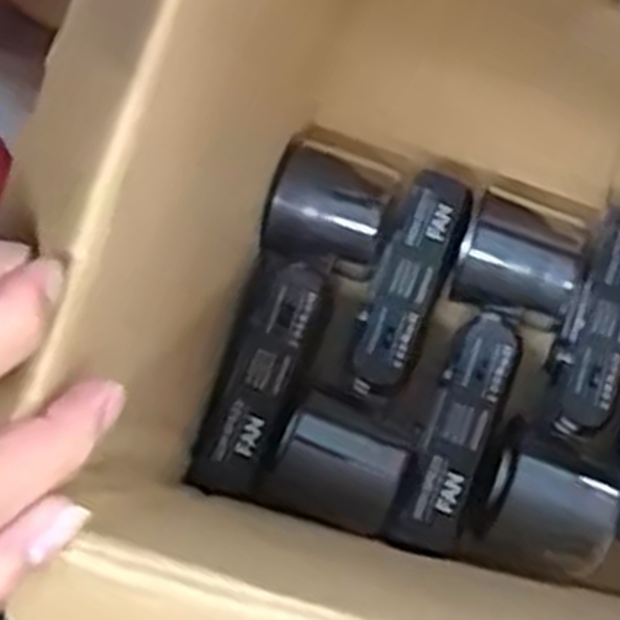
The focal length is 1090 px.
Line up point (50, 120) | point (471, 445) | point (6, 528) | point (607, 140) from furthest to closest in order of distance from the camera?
point (607, 140)
point (471, 445)
point (50, 120)
point (6, 528)

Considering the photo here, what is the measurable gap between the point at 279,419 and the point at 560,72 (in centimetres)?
23.7

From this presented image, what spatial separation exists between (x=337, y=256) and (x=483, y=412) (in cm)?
10.4

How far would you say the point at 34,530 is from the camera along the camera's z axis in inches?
10.45

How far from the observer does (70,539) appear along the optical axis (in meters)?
0.273

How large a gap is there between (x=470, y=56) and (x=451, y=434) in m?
0.205

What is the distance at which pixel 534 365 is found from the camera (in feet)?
1.760

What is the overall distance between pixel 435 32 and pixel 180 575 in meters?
0.377

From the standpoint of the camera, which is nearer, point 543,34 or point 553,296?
point 553,296

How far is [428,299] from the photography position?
1.654ft

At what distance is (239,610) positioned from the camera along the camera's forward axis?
272 millimetres

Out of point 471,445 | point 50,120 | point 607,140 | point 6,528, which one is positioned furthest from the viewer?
point 607,140

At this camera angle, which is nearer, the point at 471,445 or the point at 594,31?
the point at 471,445

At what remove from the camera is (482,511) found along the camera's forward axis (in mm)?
490

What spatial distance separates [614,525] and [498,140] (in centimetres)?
19.9

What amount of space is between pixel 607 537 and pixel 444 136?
0.213m

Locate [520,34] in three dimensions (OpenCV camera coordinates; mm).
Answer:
(113, -147, 569)

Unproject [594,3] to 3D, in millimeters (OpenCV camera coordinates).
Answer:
(153, -164, 565)

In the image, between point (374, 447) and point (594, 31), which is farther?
point (594, 31)

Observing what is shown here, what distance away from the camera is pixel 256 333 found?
1.661 ft

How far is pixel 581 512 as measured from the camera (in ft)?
1.622

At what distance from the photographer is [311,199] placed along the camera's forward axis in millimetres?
514

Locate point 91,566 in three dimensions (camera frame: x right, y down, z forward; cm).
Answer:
(-5.1, 6.0, 27.4)
